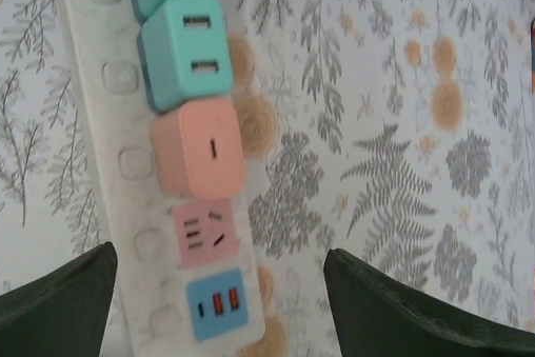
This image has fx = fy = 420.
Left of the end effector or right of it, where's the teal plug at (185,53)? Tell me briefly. Hmm, left.
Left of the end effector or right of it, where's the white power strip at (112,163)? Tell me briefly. Hmm, left.
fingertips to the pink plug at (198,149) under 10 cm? Yep.
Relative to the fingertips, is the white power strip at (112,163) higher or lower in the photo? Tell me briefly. In the photo, the white power strip at (112,163) appears higher than the fingertips.
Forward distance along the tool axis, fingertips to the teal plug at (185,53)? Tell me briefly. Around 7 cm forward.
